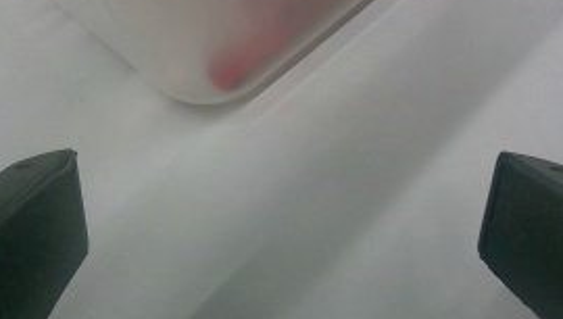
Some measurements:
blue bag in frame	no
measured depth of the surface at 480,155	0.135 m
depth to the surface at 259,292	0.118 m
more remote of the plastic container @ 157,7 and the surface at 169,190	the surface at 169,190
